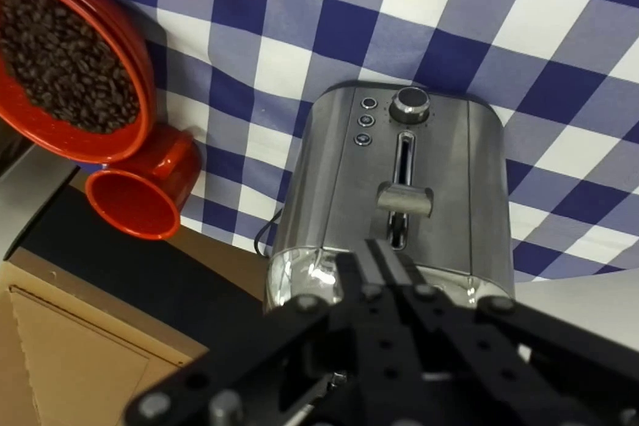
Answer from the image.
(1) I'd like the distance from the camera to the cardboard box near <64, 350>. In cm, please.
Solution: 79 cm
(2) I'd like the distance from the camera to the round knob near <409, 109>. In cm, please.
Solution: 31 cm
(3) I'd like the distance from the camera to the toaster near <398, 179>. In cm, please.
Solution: 29 cm
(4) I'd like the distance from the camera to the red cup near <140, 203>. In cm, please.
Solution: 46 cm
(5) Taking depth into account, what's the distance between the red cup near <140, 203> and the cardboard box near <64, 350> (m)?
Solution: 0.48 m
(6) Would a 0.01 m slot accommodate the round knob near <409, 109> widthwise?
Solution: no
